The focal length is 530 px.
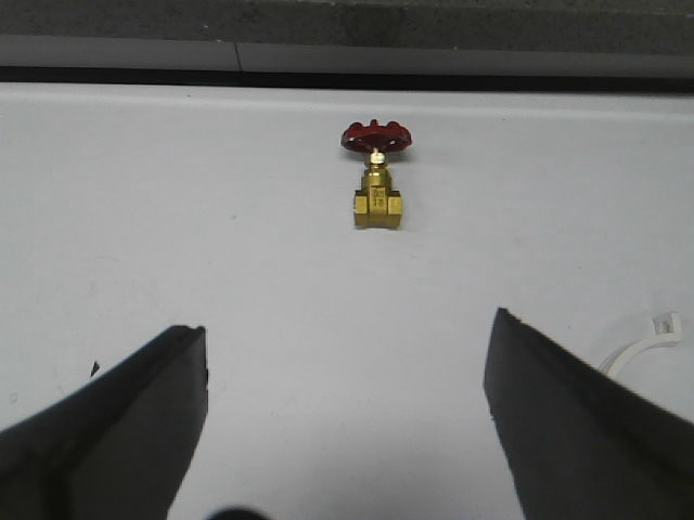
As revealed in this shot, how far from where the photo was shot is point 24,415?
0.335 metres

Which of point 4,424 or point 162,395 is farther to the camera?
point 4,424

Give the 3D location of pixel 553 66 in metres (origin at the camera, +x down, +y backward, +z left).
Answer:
(-0.134, -0.424, -0.163)

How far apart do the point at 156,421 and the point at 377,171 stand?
0.991ft

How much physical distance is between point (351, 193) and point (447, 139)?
91 mm

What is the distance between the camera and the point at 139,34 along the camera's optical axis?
37.8 centimetres

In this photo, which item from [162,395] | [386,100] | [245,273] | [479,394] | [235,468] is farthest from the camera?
[386,100]

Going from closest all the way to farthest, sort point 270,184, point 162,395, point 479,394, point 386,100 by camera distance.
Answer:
point 162,395, point 479,394, point 270,184, point 386,100

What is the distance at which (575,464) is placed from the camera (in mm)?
85

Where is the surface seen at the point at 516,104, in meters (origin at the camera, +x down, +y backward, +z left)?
(-0.108, -0.439, -0.139)

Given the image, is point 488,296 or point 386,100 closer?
point 488,296

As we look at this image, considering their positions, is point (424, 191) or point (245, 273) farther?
point (424, 191)

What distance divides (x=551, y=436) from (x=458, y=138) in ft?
1.166

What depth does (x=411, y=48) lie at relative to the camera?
0.397 metres

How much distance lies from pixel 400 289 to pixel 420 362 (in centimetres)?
5.2

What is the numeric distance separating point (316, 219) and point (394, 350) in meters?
0.111

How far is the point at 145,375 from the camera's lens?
0.093 meters

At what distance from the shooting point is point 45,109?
16.57 inches

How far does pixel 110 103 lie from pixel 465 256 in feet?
0.993

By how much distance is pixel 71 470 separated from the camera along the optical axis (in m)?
0.069

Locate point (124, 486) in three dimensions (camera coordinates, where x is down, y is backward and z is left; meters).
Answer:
(0.039, -0.083, 0.035)

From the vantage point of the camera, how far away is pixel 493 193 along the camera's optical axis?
0.408m

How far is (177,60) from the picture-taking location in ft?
1.376
